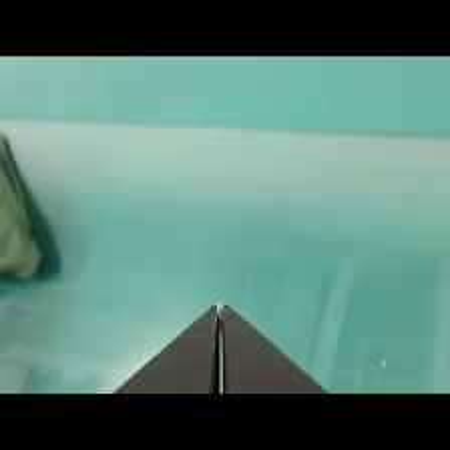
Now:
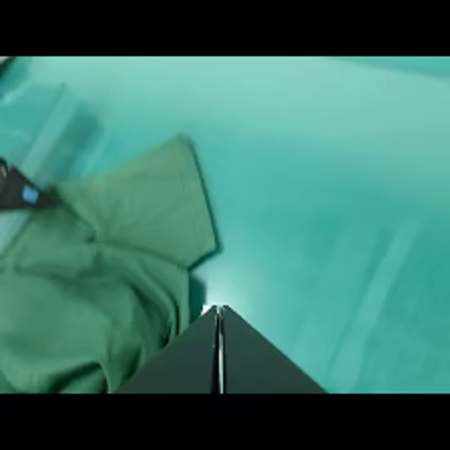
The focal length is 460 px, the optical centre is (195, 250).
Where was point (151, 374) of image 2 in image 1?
on the gripper
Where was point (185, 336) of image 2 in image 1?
on the gripper
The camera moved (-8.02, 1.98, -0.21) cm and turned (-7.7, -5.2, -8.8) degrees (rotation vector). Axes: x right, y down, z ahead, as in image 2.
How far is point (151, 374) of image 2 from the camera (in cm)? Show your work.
In image 1: it moves with the camera, so can't triangulate
Estimated depth: about 11.5 cm
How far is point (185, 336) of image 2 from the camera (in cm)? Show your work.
In image 1: it moves with the camera, so can't triangulate
Estimated depth: about 13.9 cm
